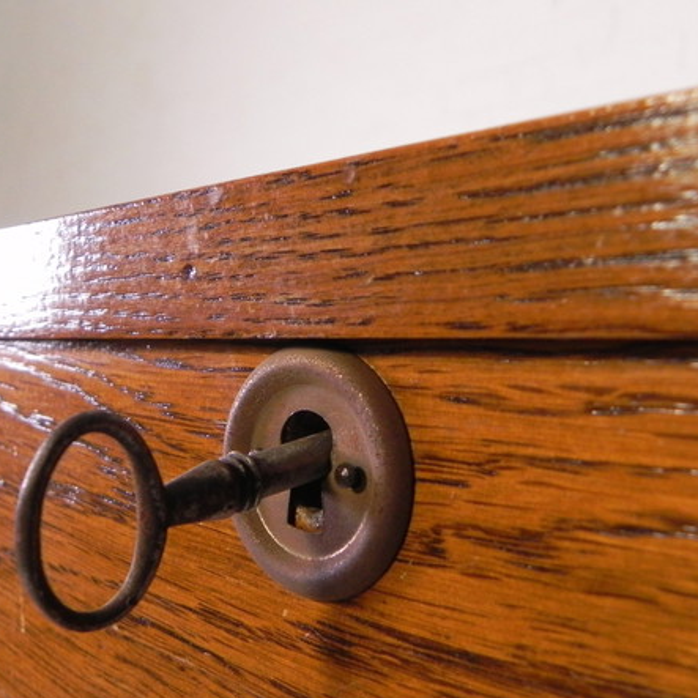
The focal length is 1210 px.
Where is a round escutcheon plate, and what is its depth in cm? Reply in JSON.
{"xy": [353, 487], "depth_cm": 15.1}
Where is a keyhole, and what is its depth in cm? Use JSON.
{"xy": [312, 490], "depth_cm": 15.9}
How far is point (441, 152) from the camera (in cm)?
13.6
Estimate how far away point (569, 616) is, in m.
0.133
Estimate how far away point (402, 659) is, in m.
0.148
